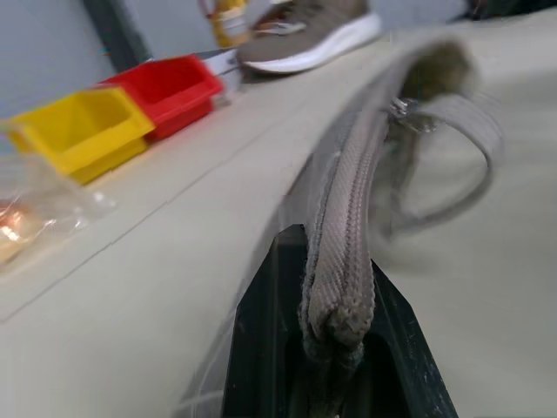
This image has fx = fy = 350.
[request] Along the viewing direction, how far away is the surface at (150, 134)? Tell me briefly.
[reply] Maybe 443 mm.
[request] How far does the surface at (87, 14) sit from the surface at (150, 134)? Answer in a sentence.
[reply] I'd say 636 mm.
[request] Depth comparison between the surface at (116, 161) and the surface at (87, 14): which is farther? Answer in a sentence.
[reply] The surface at (87, 14) is deeper.
